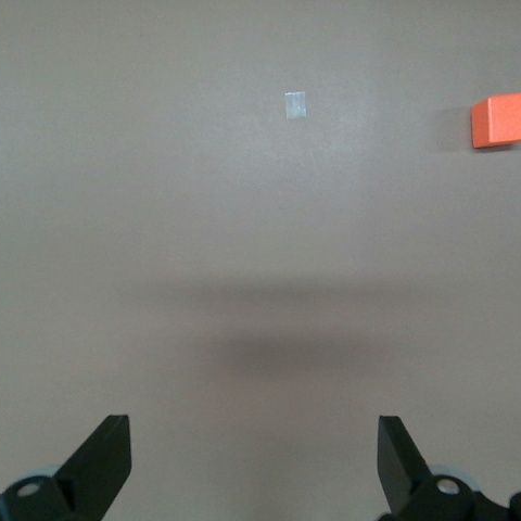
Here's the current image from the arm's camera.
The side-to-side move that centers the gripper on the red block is 10 inches right.
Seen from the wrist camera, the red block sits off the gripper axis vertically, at 8 inches up.
